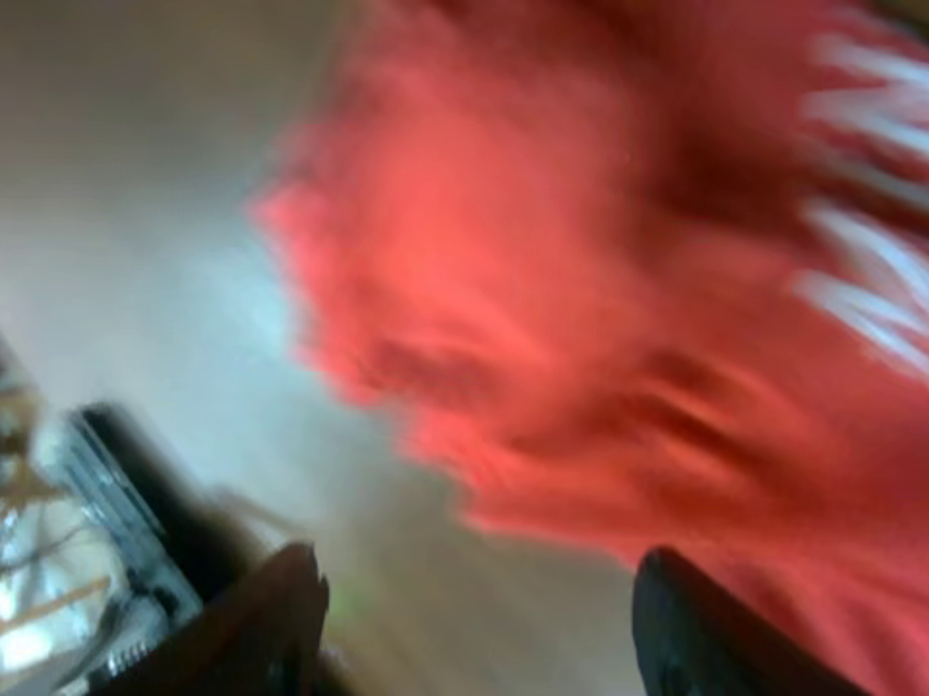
| lateral correction for the red fabric near (682,329) | right |
| the red fabric near (682,329) z-depth | 20 cm |
